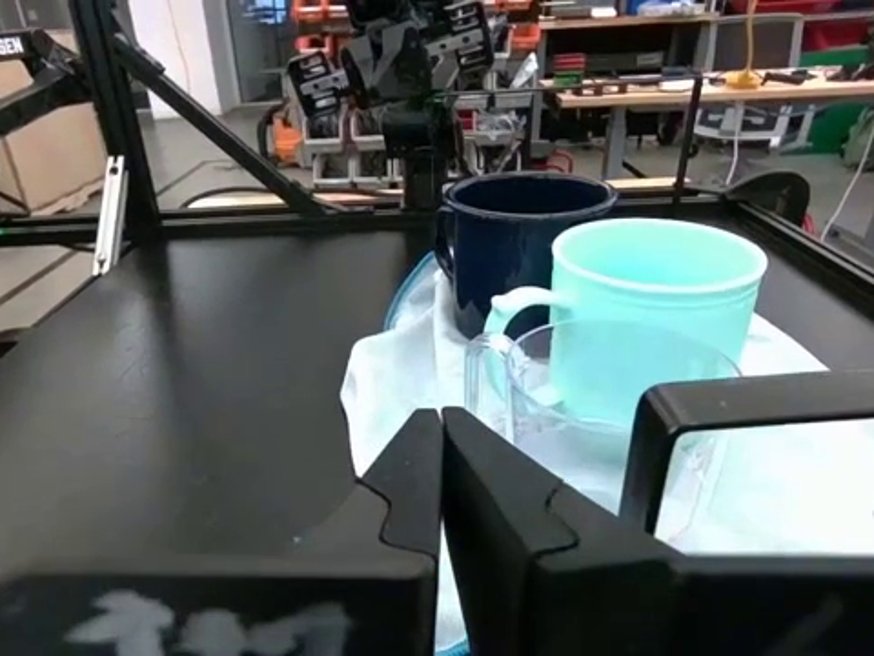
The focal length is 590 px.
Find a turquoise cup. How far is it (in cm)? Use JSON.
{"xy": [614, 254], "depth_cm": 28.7}
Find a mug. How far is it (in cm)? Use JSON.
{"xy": [499, 248], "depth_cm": 33.2}
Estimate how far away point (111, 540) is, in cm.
30.7
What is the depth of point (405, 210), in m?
0.74
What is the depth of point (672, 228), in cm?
28.1
